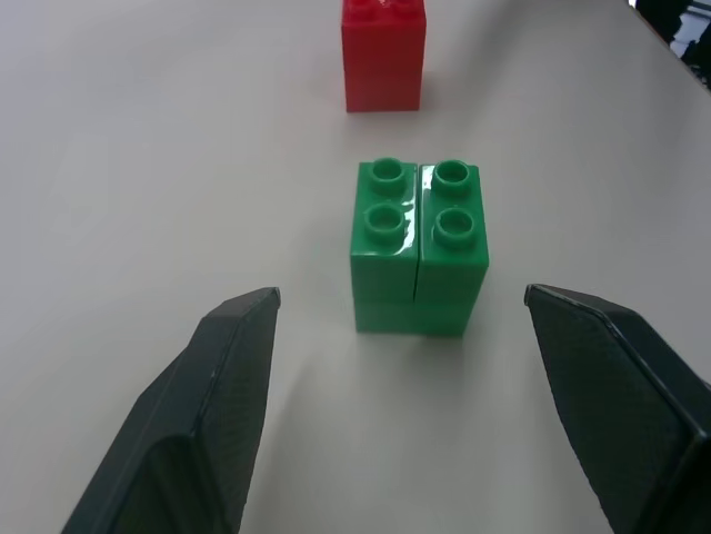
**Tell me: the point at (588, 464) or the point at (353, 315), which is nearer the camera?**
point at (588, 464)

**How far is the point at (320, 484) from me, looking through this camera? I need it in cm.**
10.0

**What depth would a depth sensor at the camera report for the point at (457, 181)? I need it in cm.**
11.2

**distance camera the point at (483, 483)
I need it in cm.**
9.8

**Length of the straight line joining the point at (387, 129) and the point at (609, 506)? I need it in cm.**
14.6

**Is the point at (609, 506) less than 2.8cm out from the lens?**
No.

